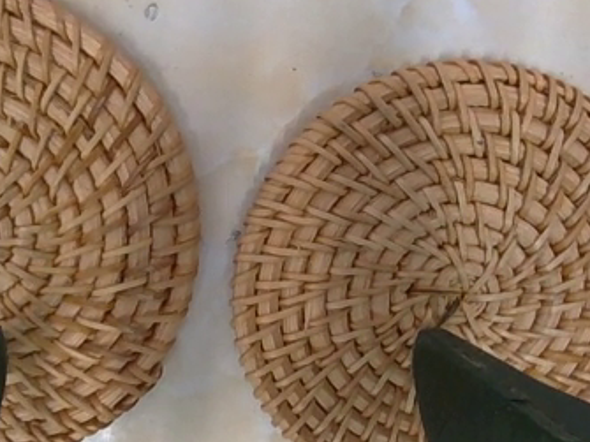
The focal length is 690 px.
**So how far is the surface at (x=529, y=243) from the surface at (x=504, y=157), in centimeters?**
About 2.0 cm.

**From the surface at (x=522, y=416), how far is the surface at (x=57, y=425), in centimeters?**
About 10.1 cm.

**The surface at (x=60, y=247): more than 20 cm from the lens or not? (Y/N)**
N.

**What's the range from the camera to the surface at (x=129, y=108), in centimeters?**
About 14.2 cm.

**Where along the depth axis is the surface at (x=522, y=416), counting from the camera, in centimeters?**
About 9.9 cm.

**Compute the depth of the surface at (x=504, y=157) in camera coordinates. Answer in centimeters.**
About 15.1 cm.

